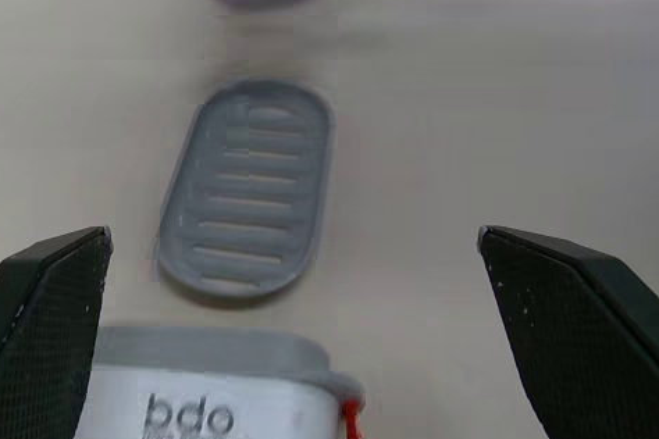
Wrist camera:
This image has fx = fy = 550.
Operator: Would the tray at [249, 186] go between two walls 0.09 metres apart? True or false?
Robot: True
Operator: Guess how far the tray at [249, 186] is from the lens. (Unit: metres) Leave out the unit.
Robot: 0.20
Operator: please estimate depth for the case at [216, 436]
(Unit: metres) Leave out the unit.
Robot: 0.11
